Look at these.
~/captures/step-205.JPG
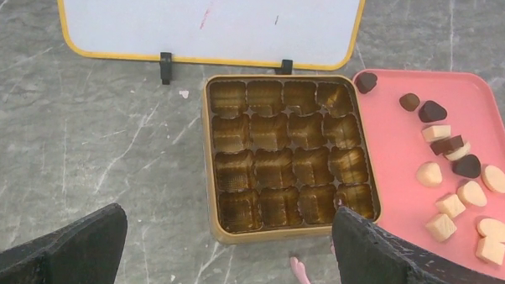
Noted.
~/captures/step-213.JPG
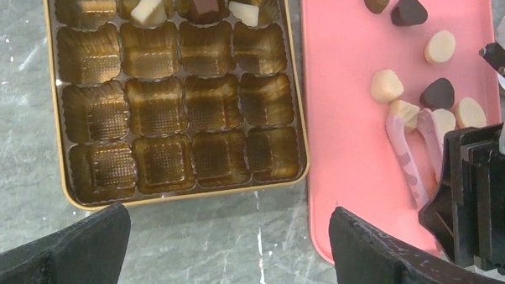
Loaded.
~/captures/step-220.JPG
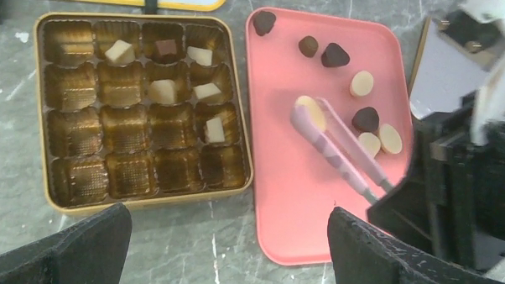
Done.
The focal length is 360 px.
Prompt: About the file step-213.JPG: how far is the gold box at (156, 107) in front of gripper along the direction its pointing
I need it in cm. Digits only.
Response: 15.2

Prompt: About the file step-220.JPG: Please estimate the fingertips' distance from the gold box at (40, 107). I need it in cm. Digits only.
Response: 23.5

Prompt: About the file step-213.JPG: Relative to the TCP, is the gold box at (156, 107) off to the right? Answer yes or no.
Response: No.

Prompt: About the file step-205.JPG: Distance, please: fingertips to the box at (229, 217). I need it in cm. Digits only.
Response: 25.7

